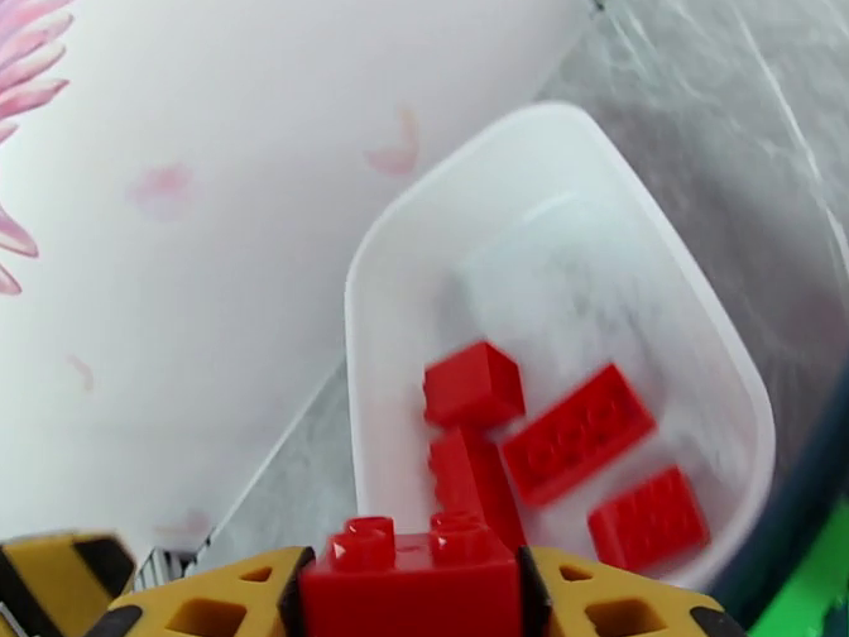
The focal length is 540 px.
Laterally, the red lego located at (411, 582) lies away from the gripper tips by 0.2 cm left.
